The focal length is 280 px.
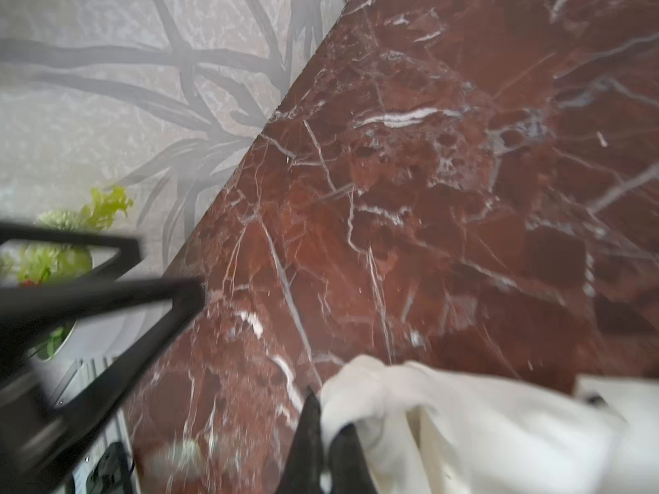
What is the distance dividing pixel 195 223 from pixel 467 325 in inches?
19.41

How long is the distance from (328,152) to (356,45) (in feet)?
0.556

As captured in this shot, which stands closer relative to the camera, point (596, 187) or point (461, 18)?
point (596, 187)

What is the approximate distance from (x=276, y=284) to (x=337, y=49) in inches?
13.52

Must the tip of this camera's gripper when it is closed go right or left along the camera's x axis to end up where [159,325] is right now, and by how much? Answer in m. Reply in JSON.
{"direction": "left", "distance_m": 0.071}

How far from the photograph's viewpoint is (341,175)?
13.27 inches

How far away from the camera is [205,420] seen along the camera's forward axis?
315 millimetres

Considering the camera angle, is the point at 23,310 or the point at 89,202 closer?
the point at 23,310

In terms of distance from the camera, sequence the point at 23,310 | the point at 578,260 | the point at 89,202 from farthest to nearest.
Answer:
the point at 89,202 → the point at 578,260 → the point at 23,310

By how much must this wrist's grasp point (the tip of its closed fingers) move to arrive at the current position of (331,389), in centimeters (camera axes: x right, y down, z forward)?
(0.4, -0.5, 0.3)

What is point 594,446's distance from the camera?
0.483 feet

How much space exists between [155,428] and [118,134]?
1.266ft

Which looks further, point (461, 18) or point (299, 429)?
point (461, 18)

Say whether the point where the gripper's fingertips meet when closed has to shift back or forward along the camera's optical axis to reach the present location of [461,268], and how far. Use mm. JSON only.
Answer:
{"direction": "forward", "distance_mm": 142}

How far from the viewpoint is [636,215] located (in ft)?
0.636

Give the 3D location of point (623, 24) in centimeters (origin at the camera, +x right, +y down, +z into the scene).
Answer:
(24.3, -17.3, 23.8)

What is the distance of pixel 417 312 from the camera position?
0.242 meters

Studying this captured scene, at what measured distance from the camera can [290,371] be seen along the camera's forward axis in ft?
0.927

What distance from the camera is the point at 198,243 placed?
1.431 ft

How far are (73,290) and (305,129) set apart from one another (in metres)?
0.360

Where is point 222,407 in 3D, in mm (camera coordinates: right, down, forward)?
(-121, 170, 309)

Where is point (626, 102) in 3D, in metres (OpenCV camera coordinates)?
(0.227, -0.103, 0.219)

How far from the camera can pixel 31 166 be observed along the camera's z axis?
357 mm

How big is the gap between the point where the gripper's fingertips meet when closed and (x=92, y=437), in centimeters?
7.9

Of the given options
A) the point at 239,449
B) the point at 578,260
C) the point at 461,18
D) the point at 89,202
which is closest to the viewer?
the point at 578,260

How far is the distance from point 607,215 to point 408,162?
0.160 metres

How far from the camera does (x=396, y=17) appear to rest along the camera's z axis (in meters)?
0.382
